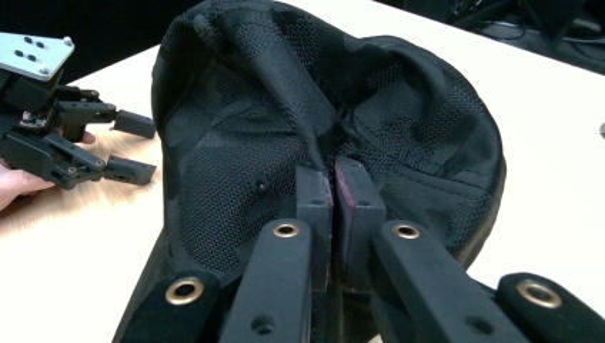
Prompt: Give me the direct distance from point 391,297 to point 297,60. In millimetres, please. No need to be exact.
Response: 86 mm

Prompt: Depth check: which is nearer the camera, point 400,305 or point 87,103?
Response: Point 400,305

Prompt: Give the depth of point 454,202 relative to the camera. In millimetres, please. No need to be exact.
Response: 111 mm

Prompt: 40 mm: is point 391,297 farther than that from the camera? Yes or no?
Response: Yes

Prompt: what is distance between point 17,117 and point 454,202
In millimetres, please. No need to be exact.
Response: 294 mm

